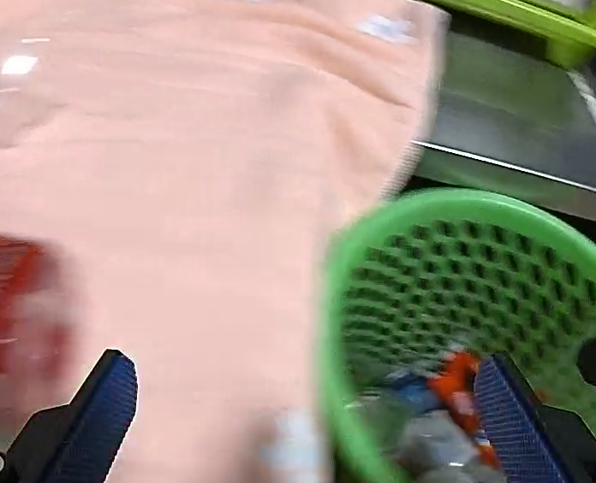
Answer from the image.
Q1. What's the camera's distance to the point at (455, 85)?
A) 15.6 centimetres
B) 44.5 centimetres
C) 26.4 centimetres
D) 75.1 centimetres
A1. B) 44.5 centimetres

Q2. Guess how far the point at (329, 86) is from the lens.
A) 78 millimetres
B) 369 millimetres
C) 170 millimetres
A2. B) 369 millimetres

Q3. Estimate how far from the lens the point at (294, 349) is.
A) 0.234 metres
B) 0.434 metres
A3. A) 0.234 metres

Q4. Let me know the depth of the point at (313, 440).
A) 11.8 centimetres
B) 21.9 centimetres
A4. B) 21.9 centimetres

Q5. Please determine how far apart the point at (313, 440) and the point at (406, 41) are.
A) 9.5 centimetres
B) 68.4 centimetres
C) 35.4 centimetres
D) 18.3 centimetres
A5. C) 35.4 centimetres

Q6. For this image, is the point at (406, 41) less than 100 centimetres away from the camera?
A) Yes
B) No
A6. A) Yes

